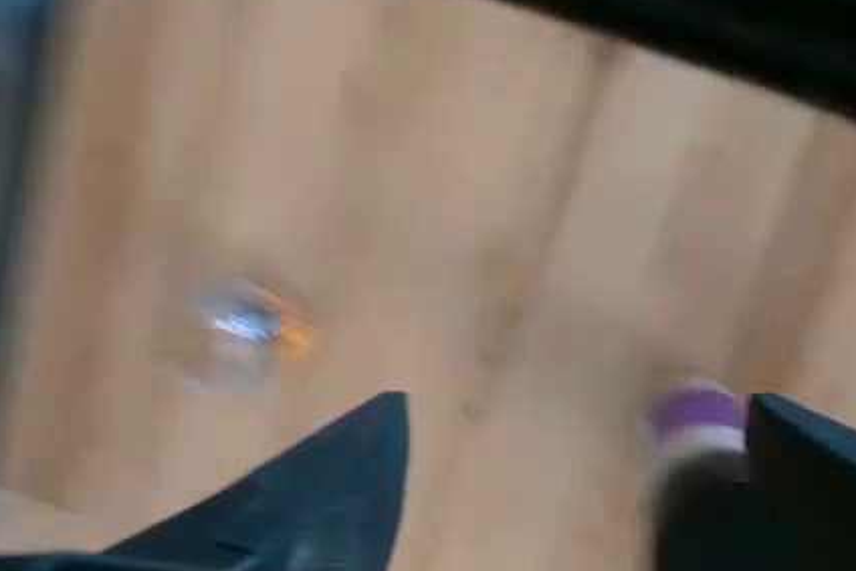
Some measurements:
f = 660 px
To push the dark-topped jar at 719,545 out of the shot without it ever being centred, should the camera turn right or left?
Left
If this photo were cropped to just its right half, would most of the dark-topped jar at 719,545 survive the crop?
Yes
